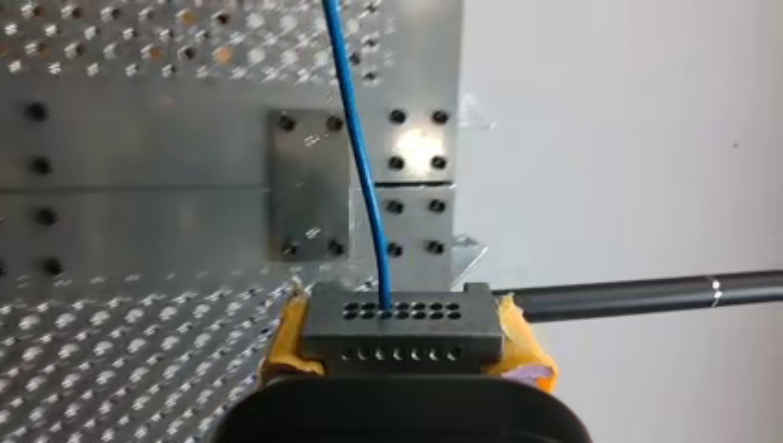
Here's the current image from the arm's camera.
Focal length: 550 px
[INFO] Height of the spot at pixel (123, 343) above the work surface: 2.8 centimetres
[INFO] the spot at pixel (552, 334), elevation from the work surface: 0.0 centimetres
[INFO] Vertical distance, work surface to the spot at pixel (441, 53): 1.7 centimetres
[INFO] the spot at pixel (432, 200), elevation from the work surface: 2.2 centimetres
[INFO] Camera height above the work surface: 38.5 centimetres
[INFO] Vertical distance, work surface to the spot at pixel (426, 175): 2.0 centimetres
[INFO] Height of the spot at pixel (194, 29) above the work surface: 1.7 centimetres
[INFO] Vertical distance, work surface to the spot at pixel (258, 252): 2.4 centimetres
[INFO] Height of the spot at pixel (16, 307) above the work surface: 2.6 centimetres
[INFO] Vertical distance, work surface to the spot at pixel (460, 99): 0.0 centimetres
